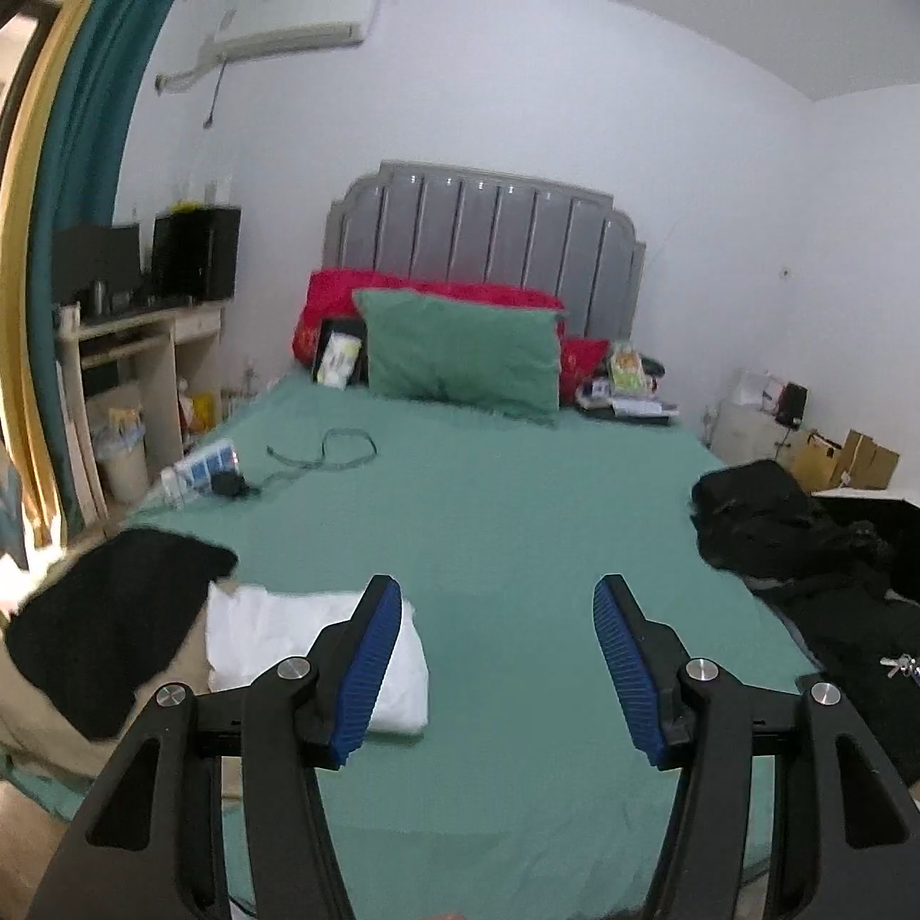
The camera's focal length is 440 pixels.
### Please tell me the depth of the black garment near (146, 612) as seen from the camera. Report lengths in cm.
approximately 35 centimetres

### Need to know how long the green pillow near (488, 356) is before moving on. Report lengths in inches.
approximately 25 inches

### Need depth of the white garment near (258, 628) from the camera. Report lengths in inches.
approximately 16 inches

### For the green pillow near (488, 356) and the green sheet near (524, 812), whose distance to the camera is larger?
the green pillow

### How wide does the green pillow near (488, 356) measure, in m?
approximately 0.33 metres

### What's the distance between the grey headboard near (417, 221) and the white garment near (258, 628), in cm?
approximately 180 centimetres

